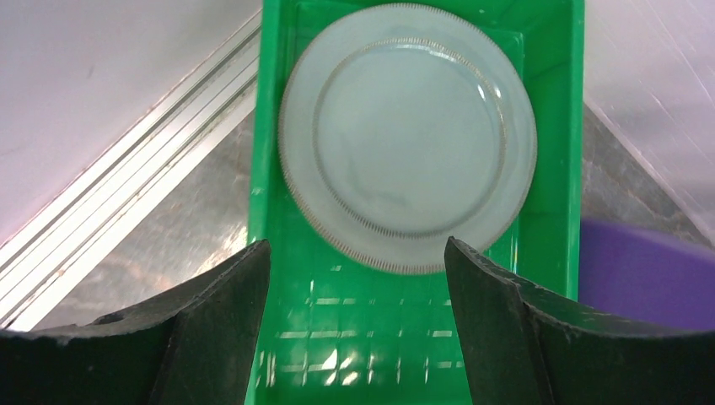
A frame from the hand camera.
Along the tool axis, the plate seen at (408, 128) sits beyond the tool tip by sixteen centimetres.
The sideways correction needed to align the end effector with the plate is four centimetres to the right.
